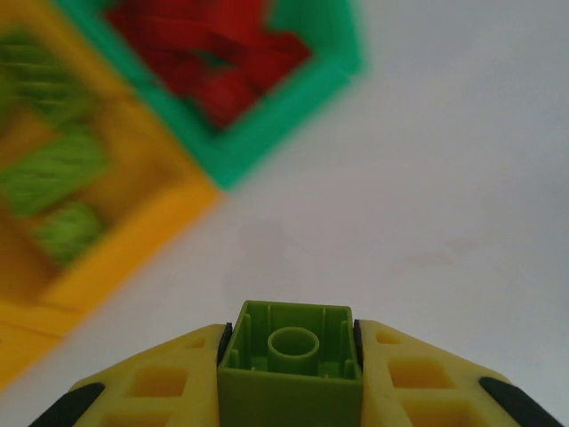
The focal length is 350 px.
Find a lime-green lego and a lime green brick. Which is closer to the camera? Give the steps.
Lime-green lego: at (276, 342), depth ~ 8.4 cm
Lime green brick: at (72, 230), depth ~ 20.8 cm
Compare the depths: 8.4 < 20.8
Closer: lime-green lego
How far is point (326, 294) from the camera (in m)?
0.237
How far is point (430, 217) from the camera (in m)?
0.246
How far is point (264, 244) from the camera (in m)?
0.237
